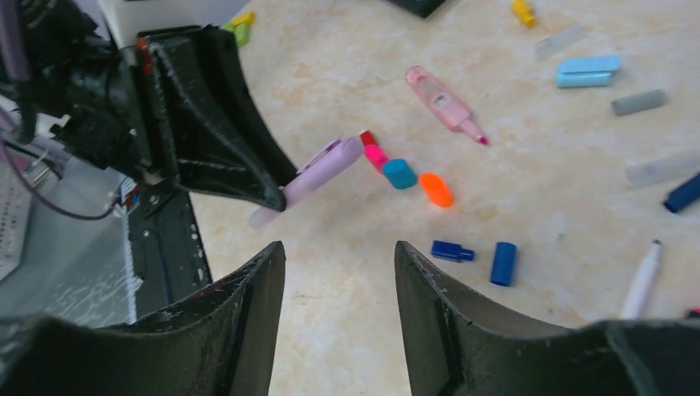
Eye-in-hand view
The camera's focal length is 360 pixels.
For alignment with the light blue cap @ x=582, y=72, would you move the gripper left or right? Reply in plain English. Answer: The side of the gripper that the light blue cap @ x=582, y=72 is on is the right.
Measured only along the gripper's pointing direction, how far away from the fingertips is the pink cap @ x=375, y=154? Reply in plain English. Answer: The forward offset of the pink cap @ x=375, y=154 from the gripper's fingertips along the gripper's pointing direction is 17.6 centimetres.
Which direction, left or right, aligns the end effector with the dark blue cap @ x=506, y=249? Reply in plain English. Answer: For alignment with the dark blue cap @ x=506, y=249, the direction of travel is right.
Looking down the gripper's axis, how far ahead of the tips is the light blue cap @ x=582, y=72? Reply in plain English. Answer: Measured along the approach axis, the fingertips are short of the light blue cap @ x=582, y=72 by 19.2 centimetres.
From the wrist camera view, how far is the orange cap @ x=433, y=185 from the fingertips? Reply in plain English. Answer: The orange cap @ x=433, y=185 sits 17.3 centimetres from the gripper's fingertips.
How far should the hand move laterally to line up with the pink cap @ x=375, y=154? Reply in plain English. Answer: Compared with the fingertips, the pink cap @ x=375, y=154 sits off to the side by 2.8 centimetres to the right.
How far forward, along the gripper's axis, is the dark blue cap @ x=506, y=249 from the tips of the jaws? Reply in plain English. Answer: Projected onto the approach axis, the distance from the fingertips to the dark blue cap @ x=506, y=249 comes to 6.4 centimetres.
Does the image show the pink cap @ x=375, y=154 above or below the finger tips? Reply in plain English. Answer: In the image, the pink cap @ x=375, y=154 is above the finger tips.
